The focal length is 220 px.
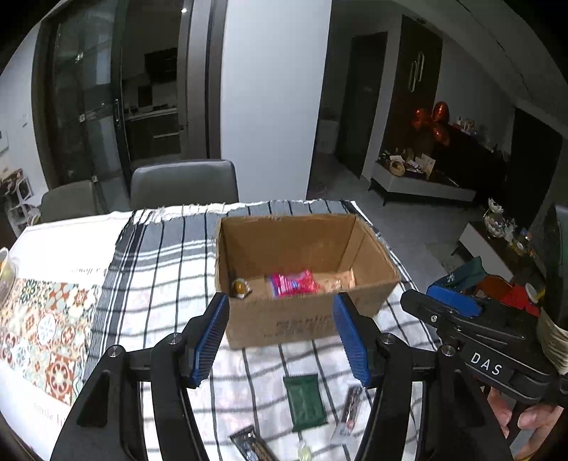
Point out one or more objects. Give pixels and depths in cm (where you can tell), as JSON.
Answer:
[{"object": "green packet", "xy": [305, 403], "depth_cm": 24.7}, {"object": "small pale jelly", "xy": [304, 452]}, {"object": "slim dark packet", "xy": [349, 411], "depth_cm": 23.0}, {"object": "golden round sweet", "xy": [239, 288], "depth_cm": 38.4}, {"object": "pink packet", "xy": [292, 283], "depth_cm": 39.5}, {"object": "open cardboard box", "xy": [284, 241], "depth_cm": 36.6}]

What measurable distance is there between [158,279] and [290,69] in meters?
1.234

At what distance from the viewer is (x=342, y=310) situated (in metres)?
0.102

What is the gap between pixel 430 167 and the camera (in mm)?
2025

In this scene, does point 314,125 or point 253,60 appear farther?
point 314,125

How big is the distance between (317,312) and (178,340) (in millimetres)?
210

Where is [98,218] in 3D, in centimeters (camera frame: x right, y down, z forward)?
(-61.1, -7.5, 53.5)

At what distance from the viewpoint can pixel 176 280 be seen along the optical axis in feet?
1.327

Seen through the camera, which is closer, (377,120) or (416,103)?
(416,103)

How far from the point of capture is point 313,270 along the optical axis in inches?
16.89

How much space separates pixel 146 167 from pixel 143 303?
0.477m

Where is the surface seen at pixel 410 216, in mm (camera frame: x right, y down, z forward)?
(1452, -275, 2131)

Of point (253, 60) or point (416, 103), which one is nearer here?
point (253, 60)

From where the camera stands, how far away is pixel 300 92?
106.3cm

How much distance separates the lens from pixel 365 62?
79.35 inches

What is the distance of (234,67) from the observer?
0.901 m

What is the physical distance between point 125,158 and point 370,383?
1.704m

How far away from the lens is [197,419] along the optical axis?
21.6 cm
